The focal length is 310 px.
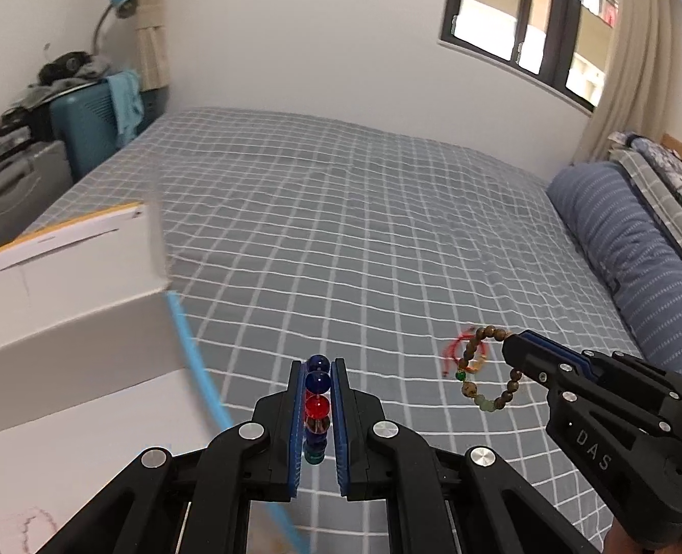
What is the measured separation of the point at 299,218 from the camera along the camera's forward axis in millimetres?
600

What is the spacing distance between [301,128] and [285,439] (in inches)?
39.31

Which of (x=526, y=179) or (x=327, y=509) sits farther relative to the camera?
(x=526, y=179)

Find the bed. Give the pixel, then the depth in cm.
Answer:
[369,207], 68.2 cm

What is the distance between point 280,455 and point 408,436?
0.107 ft

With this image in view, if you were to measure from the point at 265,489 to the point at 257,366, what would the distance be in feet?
0.924

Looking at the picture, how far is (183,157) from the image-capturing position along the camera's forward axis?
0.753 meters

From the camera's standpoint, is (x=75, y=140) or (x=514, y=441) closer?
(x=514, y=441)

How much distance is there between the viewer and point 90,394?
0.751 feet

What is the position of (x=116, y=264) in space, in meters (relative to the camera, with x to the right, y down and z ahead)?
(-0.326, -0.024, 0.373)

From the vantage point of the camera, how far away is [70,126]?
0.547 meters

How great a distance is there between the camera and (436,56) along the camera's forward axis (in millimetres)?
840

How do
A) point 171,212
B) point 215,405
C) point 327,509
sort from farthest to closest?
1. point 171,212
2. point 327,509
3. point 215,405

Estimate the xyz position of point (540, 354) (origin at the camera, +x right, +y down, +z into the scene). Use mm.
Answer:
(105, 38, 137)

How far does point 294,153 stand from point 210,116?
395 millimetres

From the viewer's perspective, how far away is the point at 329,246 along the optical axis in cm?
54.1

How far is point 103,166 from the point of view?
65.9 centimetres

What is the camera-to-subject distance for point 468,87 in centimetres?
89.5
